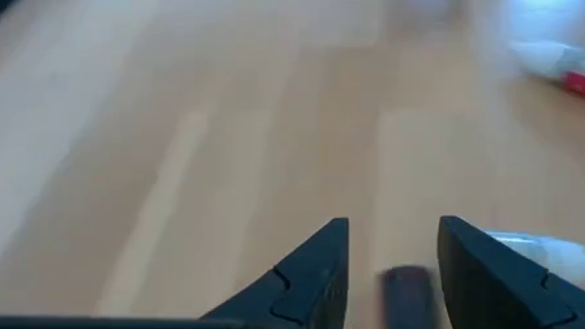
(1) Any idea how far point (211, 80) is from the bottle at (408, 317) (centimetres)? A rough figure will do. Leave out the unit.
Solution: 16
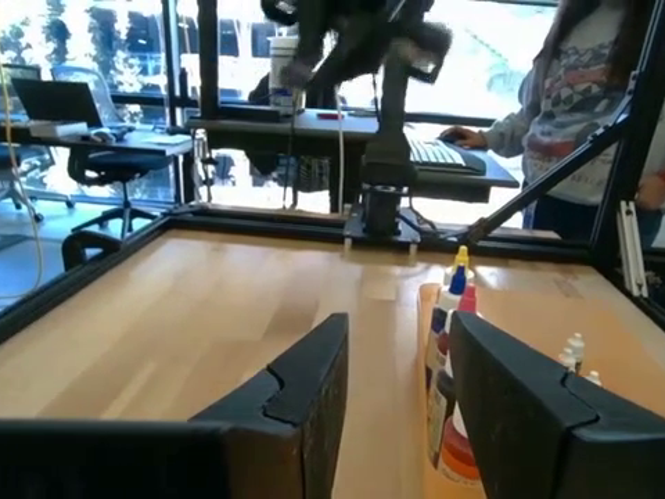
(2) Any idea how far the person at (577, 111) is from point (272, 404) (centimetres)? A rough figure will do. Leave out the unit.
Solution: 129
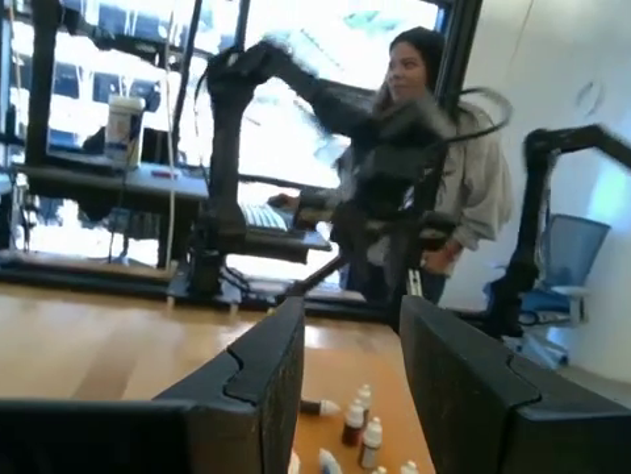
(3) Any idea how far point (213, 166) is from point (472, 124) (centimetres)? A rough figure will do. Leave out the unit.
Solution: 93
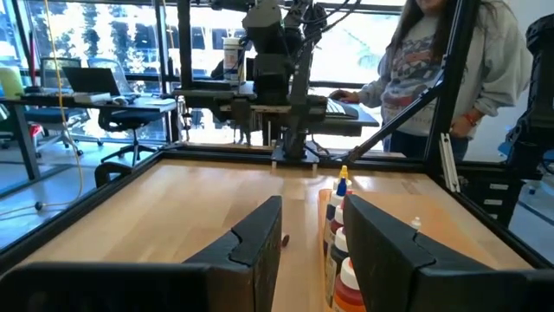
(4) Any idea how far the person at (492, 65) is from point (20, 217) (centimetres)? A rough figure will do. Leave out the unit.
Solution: 294
